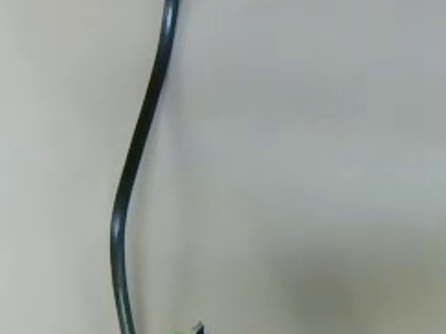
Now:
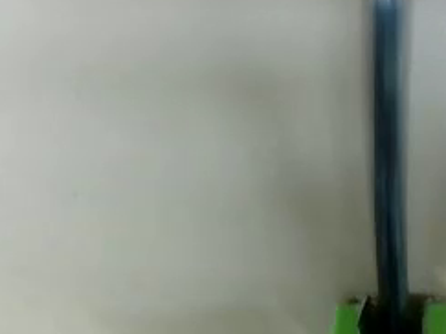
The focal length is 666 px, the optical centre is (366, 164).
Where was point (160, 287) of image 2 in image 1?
out of view
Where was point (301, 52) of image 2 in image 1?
[102, 252]
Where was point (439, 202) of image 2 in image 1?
[158, 326]
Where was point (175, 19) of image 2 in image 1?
[53, 230]
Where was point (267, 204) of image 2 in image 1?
[86, 318]
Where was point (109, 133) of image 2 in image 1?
[23, 277]
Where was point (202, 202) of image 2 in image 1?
[60, 314]
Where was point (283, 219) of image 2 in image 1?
[93, 326]
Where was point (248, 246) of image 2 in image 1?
out of view
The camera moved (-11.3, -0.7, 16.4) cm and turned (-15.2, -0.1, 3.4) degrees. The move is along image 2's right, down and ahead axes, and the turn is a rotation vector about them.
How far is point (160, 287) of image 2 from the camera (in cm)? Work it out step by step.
Same point in image 1: out of view, so can't triangulate
Estimated depth ≈ 15.8 cm
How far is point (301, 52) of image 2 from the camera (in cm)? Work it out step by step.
Same point in image 1: (102, 252)
Lens distortion: too large to triangulate
Estimated depth ≈ 14.0 cm
